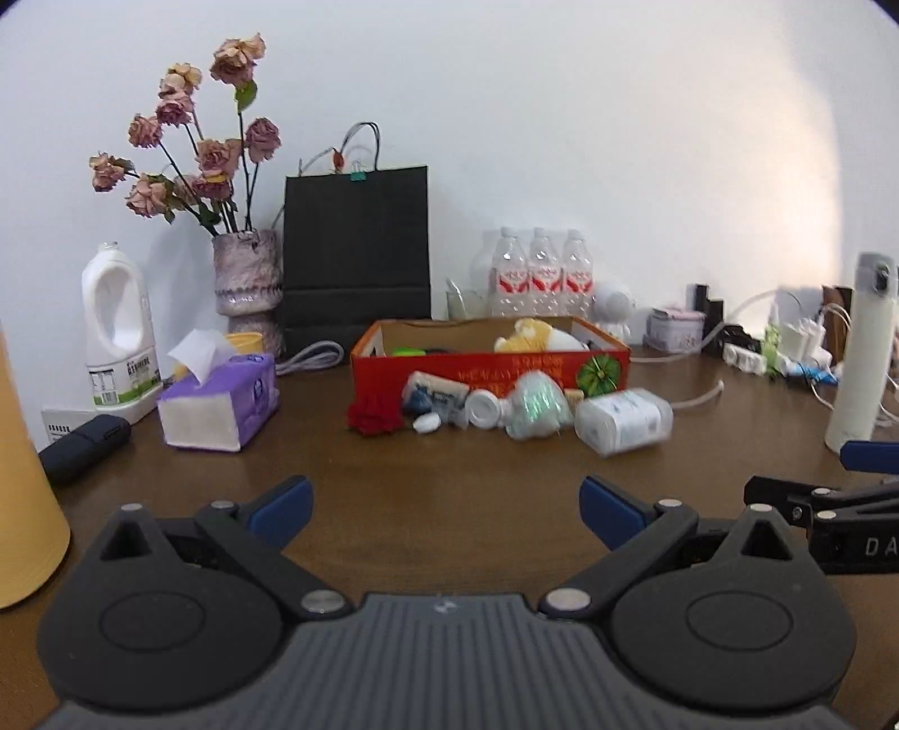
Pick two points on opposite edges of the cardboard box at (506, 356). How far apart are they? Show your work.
Physical size ~ 32.9 cm
Edge pixels: (350, 359), (629, 355)
Apparent size = sqrt((629 - 350)**2 + (359 - 355)**2) = 279 px
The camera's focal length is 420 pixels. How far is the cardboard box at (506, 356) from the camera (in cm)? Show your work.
Distance = focal length * physical size / apparent size = 420 * 32.9 / 279 = 49.5 cm
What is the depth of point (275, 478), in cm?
35.3
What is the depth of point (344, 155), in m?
0.69
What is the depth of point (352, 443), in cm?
42.4
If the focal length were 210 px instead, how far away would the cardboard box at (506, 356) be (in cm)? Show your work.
Distance = focal length * physical size / apparent size = 210 * 32.9 / 279 = 24.8 cm
